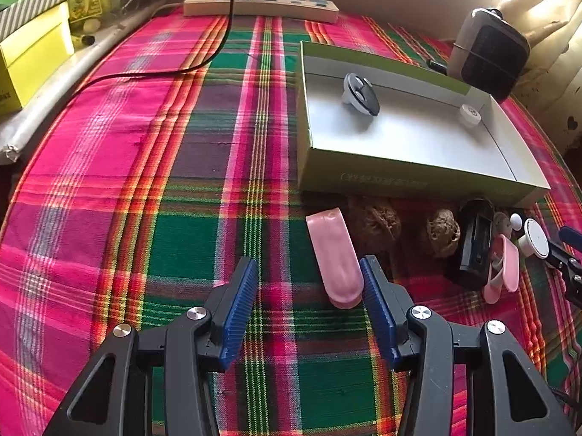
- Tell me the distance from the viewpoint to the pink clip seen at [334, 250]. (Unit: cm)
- 12 cm
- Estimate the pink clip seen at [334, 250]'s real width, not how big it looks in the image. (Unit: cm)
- 2 cm
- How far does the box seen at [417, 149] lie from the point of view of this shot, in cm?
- 20 cm
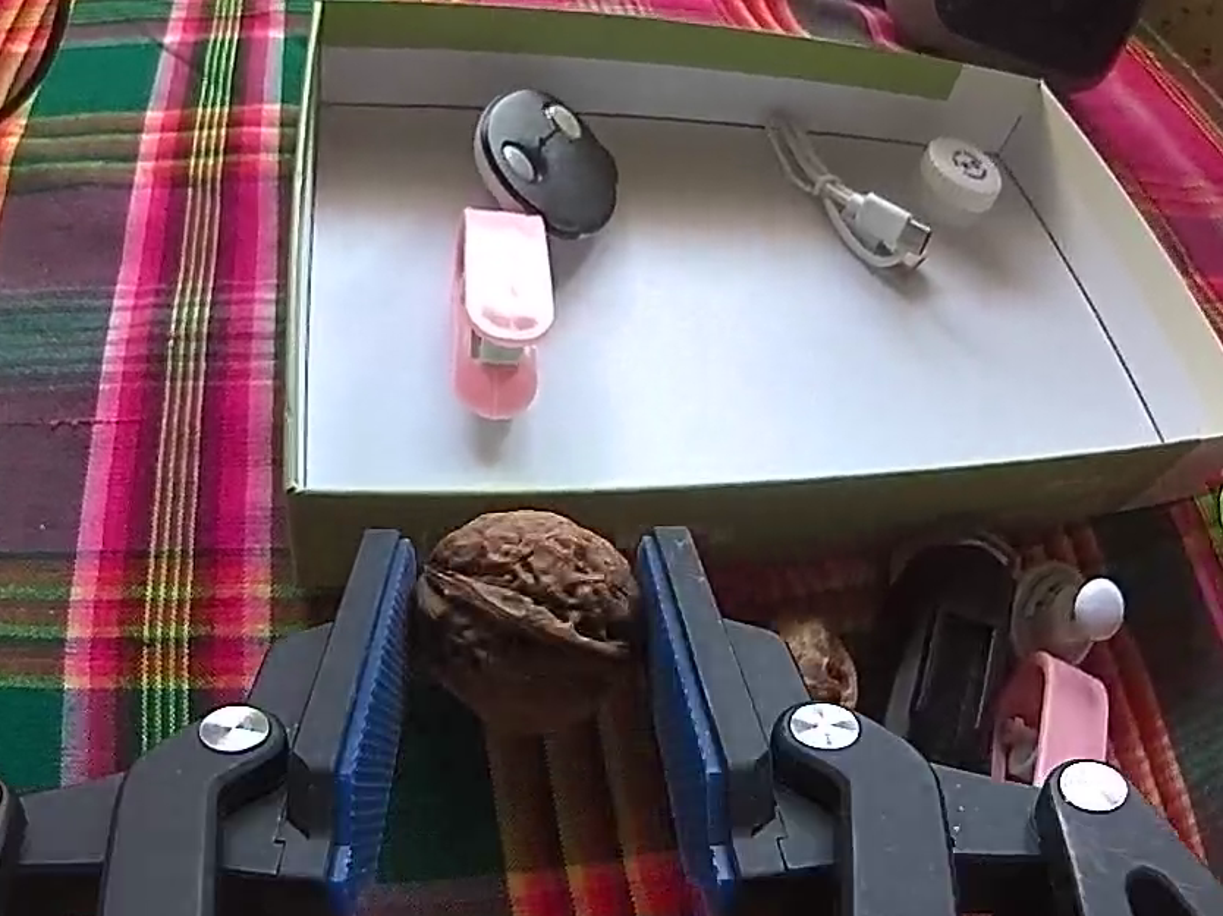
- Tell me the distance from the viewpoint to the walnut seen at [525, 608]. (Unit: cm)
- 11 cm
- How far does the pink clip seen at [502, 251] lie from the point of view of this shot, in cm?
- 19 cm
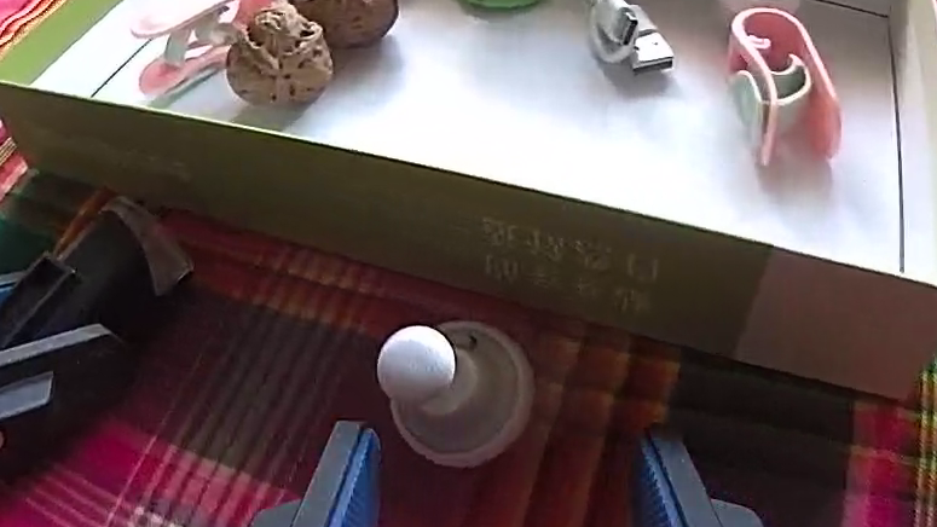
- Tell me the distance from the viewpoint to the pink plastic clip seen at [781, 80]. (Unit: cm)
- 18 cm
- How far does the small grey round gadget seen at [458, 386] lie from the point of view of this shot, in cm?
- 12 cm
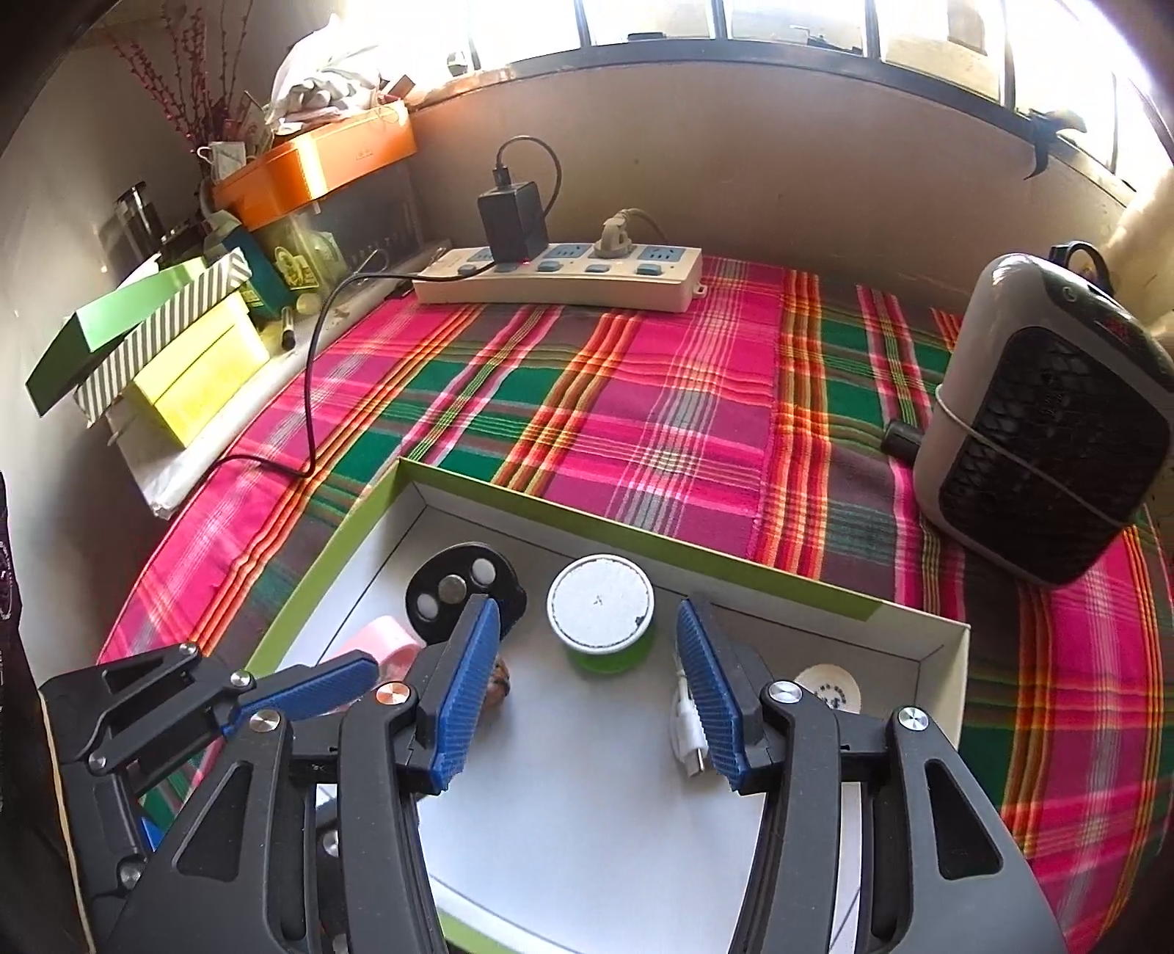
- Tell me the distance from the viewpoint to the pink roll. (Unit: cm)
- 15 cm
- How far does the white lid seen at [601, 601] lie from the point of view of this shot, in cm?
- 14 cm
